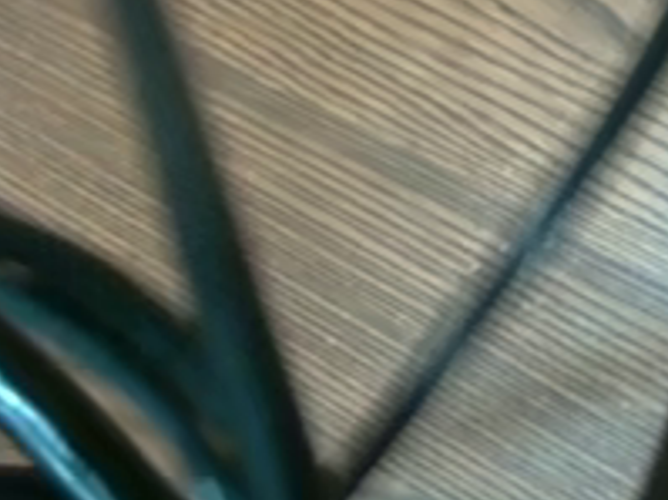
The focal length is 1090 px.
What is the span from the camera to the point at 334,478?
34.1 centimetres

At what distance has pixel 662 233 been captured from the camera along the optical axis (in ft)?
1.016

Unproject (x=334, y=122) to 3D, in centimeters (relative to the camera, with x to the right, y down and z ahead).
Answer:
(0.1, -4.0, 35.2)

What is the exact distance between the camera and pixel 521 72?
1.084 ft

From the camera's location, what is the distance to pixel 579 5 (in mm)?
325

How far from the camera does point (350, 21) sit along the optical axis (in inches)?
13.89

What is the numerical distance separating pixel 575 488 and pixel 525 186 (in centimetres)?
9.1

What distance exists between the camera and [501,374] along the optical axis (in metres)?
0.324

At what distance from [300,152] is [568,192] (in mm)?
88

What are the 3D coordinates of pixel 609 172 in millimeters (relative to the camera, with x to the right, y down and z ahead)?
(82, -23, 318)

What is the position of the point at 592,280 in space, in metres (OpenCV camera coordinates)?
(0.077, 0.009, 0.316)

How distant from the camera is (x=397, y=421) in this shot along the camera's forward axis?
0.335m

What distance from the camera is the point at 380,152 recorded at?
1.132 feet

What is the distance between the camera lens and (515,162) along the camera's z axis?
1.078ft

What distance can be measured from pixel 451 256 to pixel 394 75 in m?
0.060

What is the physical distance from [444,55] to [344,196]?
0.054 m

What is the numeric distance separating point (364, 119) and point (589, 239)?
3.21 inches
